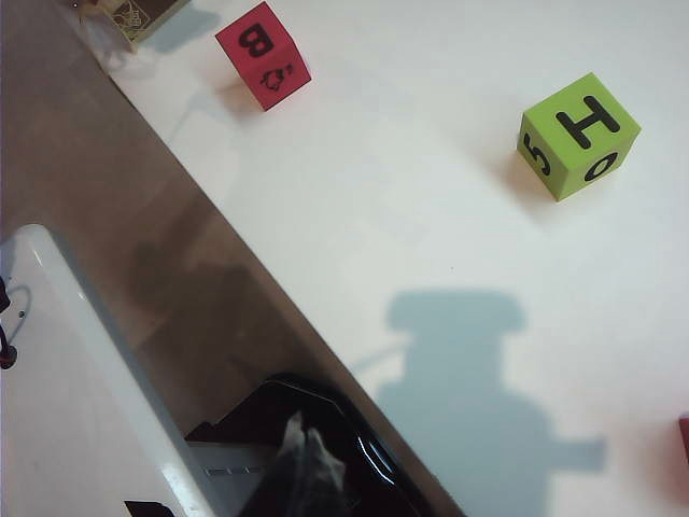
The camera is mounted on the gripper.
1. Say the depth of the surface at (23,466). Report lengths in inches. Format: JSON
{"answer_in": 15.5}
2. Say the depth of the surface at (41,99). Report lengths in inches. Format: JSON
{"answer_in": 62.2}
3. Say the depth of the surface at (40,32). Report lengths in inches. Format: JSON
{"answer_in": 65.7}
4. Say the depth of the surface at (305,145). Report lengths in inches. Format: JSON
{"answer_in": 16.1}
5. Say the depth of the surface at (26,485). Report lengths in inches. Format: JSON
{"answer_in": 15.4}
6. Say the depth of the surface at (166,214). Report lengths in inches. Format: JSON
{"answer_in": 52.3}
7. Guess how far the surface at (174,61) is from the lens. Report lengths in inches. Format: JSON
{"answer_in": 18.5}
